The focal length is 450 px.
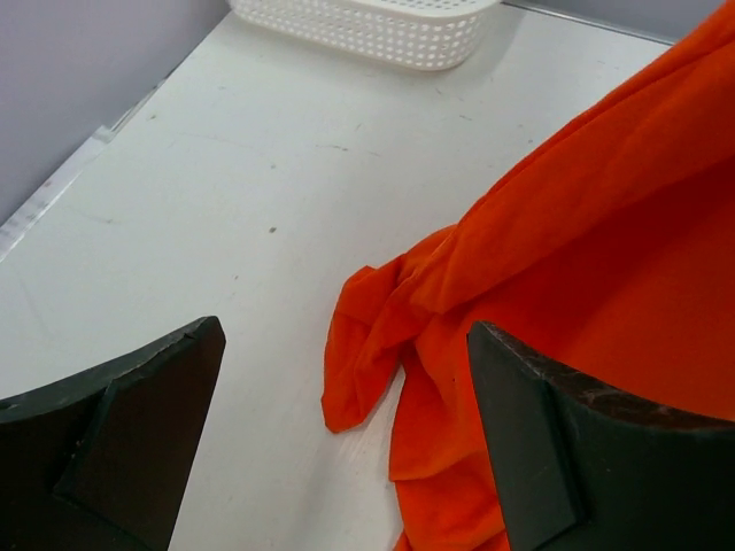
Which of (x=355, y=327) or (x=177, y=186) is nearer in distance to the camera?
(x=355, y=327)

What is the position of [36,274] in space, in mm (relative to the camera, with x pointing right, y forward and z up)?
(-300, 414, 4)

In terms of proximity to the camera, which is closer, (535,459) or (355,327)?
(535,459)

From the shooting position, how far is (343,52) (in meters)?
0.51

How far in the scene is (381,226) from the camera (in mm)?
414

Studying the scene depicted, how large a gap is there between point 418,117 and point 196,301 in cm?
28.6

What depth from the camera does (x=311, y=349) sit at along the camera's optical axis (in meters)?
0.37

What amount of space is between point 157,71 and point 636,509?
2.020 feet

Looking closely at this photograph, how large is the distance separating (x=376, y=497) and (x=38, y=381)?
291 mm

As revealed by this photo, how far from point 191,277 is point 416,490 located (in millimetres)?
258

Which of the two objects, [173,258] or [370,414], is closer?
[370,414]

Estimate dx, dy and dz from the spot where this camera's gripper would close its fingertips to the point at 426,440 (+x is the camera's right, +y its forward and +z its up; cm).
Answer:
(5.2, 16.1, -9.4)

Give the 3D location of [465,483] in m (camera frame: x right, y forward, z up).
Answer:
(0.069, 0.288, -0.131)

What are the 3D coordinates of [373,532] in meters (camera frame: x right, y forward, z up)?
(0.010, 0.311, -0.175)

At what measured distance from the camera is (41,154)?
46.2 centimetres

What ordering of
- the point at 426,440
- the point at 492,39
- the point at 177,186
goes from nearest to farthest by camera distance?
the point at 426,440
the point at 177,186
the point at 492,39

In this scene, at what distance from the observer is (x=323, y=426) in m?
0.34

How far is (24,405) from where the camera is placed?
0.256 feet

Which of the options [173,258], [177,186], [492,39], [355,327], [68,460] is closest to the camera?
[68,460]

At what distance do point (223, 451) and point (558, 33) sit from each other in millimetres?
553

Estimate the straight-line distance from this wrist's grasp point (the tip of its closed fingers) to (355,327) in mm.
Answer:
188

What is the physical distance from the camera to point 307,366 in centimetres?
36.3

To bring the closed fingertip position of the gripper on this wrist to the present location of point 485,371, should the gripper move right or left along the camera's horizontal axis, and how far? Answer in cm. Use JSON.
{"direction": "right", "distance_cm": 4.2}

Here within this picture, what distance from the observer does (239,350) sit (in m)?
0.37

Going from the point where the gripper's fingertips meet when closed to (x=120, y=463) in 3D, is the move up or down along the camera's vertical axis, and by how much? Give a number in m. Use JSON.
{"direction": "down", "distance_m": 0.020}

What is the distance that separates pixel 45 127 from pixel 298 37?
0.29 m

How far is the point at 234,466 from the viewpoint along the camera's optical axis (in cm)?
33.4
